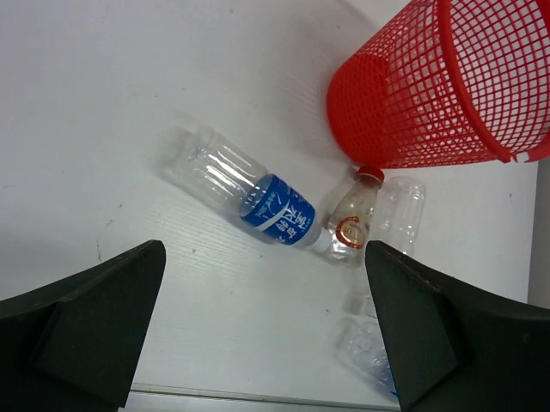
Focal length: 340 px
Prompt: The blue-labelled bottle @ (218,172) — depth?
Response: 0.399 m.

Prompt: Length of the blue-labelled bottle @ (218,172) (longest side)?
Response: My estimate is 0.210 m.

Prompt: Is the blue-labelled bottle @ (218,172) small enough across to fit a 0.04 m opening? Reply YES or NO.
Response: NO

